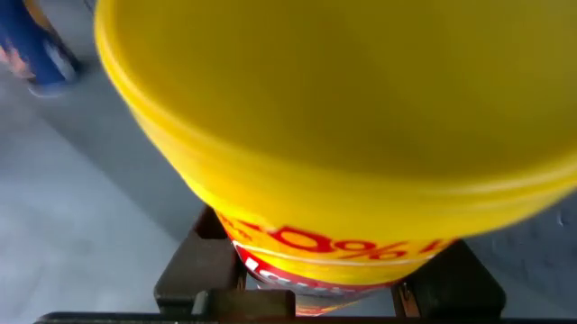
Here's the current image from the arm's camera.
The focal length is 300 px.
What's the range from the camera to the surface at column 69, row 119?
About 342 millimeters
Tell me how far into the scene the surface at column 132, row 247 sits, measured from the camera.
About 257 millimeters
Range to the surface at column 528, row 303?
About 234 millimeters
Can you estimate how far the surface at column 69, row 158 is from the surface at column 528, row 303?
About 445 millimeters
Tell me the distance from the camera to the surface at column 69, row 158.
About 311 millimeters
Estimate, in the real 3D scene, the distance from the surface at column 133, row 242 to the surface at column 139, row 146.
About 111 millimeters
